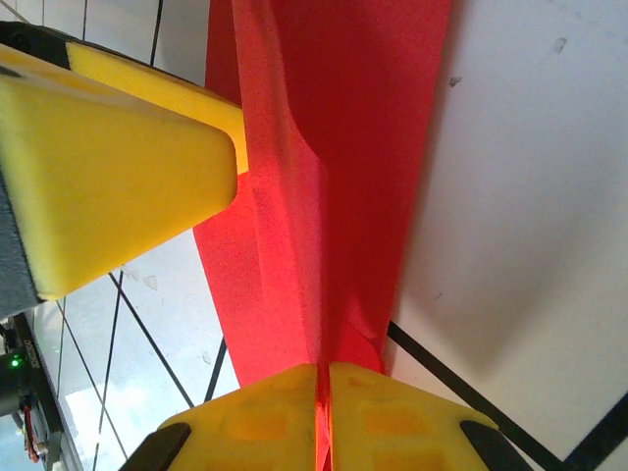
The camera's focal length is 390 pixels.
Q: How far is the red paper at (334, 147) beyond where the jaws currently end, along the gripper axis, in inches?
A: 1.1 inches more.
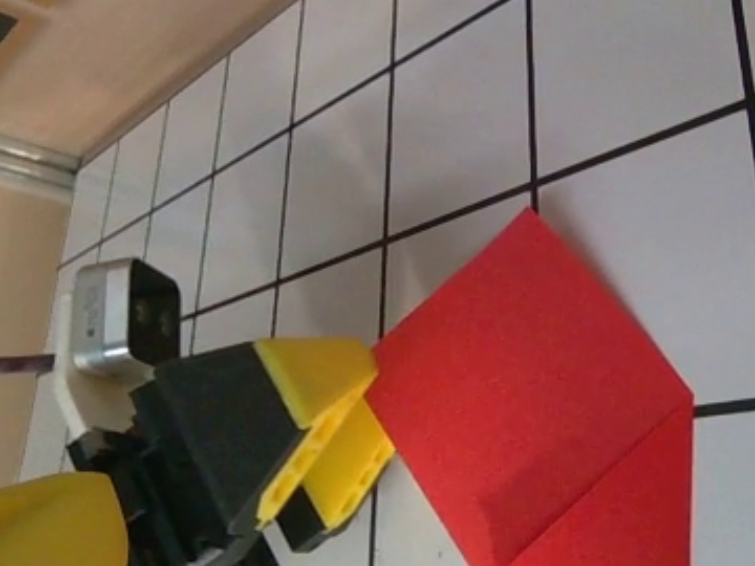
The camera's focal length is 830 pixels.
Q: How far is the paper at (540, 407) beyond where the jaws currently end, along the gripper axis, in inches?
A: 6.4 inches more.
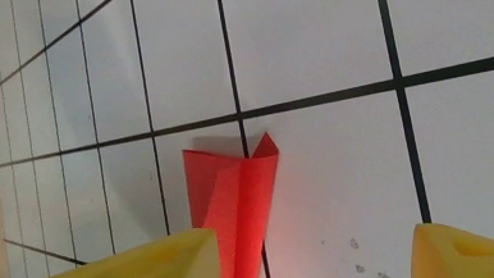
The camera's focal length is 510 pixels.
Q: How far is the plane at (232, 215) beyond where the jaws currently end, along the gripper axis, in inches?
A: 4.4 inches more.
